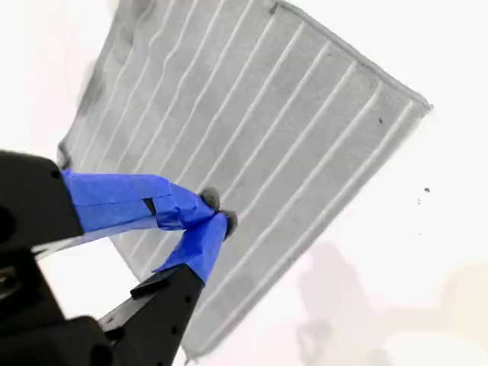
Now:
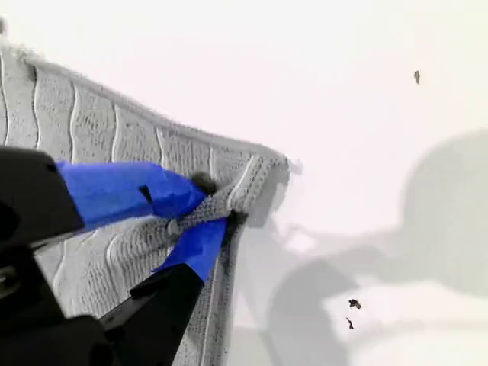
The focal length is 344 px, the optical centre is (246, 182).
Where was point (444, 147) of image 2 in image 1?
out of view
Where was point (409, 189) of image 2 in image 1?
out of view
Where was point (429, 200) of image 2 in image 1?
out of view
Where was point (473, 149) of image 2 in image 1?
out of view
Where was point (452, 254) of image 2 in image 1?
out of view
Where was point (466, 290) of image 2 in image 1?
out of view
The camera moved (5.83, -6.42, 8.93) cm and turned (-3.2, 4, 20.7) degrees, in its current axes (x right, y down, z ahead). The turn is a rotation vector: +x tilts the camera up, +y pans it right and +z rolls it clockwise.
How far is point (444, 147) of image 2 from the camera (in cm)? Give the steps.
In image 1: out of view, so can't triangulate
Depth by eye ≈ 10.5 cm
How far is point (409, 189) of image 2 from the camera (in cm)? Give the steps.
In image 1: out of view, so can't triangulate
Depth by eye ≈ 11.3 cm
